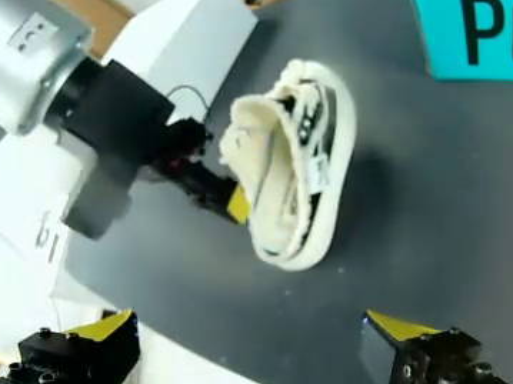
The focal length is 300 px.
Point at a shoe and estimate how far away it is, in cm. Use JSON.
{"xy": [295, 136], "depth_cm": 25.6}
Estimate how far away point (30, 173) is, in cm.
122.6
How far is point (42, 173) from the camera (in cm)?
127.8
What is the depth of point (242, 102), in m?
0.271
